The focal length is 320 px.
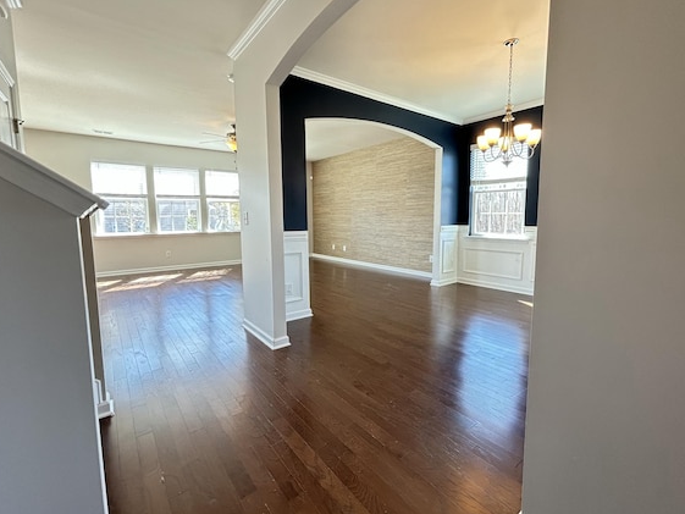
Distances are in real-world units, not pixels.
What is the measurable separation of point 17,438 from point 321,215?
26.6 feet

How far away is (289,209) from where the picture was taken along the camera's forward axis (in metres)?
3.51

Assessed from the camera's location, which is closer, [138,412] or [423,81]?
[138,412]

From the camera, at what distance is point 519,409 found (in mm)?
2001

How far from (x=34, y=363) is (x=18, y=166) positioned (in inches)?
19.6

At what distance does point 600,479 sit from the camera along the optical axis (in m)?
0.99

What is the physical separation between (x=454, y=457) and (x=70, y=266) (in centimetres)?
181

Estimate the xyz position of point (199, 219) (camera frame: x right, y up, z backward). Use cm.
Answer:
(-325, 88, -738)

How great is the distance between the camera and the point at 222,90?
3999mm

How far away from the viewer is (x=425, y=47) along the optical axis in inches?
111

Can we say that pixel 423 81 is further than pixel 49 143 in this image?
No

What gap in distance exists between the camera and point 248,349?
9.76 feet

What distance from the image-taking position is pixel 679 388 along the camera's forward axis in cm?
82

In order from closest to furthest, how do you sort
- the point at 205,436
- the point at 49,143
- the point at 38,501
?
1. the point at 38,501
2. the point at 205,436
3. the point at 49,143

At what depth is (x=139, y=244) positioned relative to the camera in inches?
265

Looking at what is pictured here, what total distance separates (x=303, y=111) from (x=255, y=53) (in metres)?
0.75

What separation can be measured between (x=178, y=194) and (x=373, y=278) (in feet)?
15.4

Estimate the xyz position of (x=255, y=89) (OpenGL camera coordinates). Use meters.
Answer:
(-0.76, 1.49, -2.82)

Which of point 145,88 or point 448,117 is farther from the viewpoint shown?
point 448,117

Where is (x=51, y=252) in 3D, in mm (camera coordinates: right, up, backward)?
(-757, 14, -857)

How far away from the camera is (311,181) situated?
8972mm

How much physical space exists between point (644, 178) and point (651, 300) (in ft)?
1.10

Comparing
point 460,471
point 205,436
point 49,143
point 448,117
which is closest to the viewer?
point 460,471
